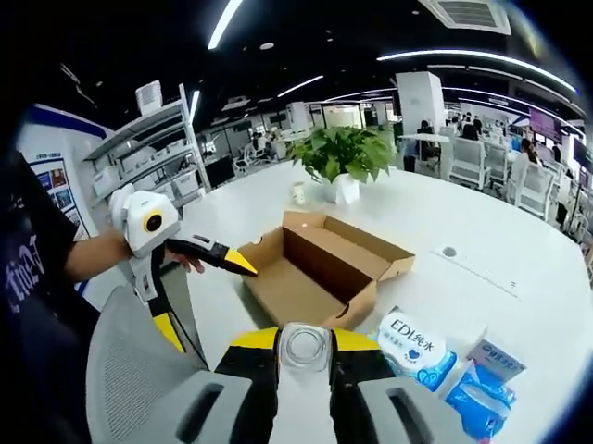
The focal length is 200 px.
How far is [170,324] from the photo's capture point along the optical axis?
16.1 cm

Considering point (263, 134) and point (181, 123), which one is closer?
point (181, 123)

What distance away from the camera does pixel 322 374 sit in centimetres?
25.6

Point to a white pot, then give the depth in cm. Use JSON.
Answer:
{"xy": [346, 191], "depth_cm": 72.4}

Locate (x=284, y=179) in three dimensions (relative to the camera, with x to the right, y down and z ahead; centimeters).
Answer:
(-13.3, -37.9, 123.0)

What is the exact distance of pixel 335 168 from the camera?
0.58 m

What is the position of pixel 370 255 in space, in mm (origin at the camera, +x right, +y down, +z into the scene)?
(157, 43, 456)

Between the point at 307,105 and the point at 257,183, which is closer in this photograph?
the point at 257,183

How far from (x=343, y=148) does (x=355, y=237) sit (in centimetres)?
32.2

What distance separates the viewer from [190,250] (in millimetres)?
227

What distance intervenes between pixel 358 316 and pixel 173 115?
8.995ft

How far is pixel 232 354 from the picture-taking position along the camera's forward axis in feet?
0.22

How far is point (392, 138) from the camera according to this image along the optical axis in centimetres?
453.0

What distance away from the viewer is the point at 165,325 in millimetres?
158

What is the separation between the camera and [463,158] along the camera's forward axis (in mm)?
1573

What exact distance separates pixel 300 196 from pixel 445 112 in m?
5.80

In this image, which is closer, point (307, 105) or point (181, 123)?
point (181, 123)

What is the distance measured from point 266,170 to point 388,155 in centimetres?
125.3

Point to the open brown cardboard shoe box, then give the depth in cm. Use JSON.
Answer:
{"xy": [319, 269], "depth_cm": 42.2}

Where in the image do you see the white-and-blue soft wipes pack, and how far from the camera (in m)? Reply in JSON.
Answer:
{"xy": [412, 354], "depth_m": 0.191}
